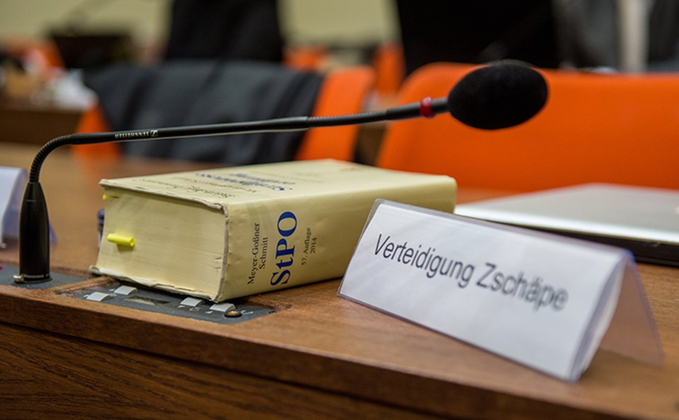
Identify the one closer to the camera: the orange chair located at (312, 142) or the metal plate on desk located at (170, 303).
The metal plate on desk.
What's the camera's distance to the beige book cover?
683mm.
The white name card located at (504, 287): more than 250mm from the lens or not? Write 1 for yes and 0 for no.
1
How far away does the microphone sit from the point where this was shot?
693mm.
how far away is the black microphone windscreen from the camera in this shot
691mm.
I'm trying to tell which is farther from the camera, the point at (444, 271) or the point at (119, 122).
The point at (119, 122).
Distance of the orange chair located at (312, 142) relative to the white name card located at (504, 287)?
981mm.
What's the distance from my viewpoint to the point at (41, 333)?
702mm.
